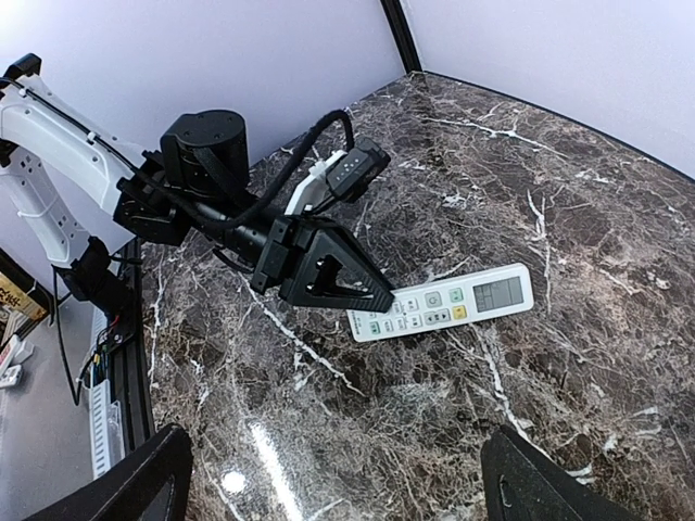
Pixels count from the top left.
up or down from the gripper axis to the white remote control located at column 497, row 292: Down.
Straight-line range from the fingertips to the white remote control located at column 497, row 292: 8.7in.
